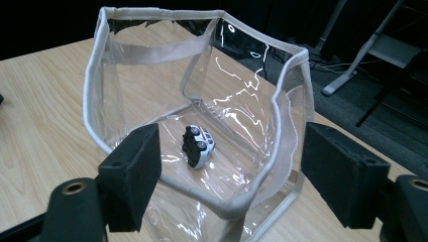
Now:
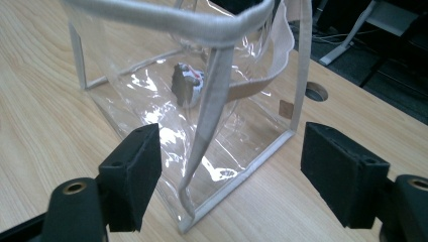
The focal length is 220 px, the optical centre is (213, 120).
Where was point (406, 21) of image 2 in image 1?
[408, 54]
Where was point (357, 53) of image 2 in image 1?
[361, 82]
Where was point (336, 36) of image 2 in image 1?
[339, 65]
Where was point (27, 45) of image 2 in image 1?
[51, 102]
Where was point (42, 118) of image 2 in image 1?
[62, 180]
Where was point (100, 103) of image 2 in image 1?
hidden
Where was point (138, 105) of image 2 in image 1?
hidden
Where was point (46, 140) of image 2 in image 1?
hidden
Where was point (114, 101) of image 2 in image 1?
hidden
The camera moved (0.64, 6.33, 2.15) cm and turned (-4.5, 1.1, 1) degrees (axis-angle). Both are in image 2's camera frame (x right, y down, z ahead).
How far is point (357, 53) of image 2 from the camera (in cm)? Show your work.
In image 1: (361, 82)
Lens distortion: small
With the camera's turn undone = (361, 82) rotated by (4.5, -1.1, -1) degrees = (357, 62)
Shift in y = 62 − 53 = 9 px, too small to triangulate
Depth ≈ 166.6 cm
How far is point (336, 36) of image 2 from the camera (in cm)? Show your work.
In image 1: (339, 65)
Lens distortion: small
With the camera's turn undone = (339, 65) rotated by (4.5, -1.1, -1) degrees = (335, 45)
Shift in y = 45 − 36 = 9 px, too small to triangulate
Depth ≈ 173.9 cm
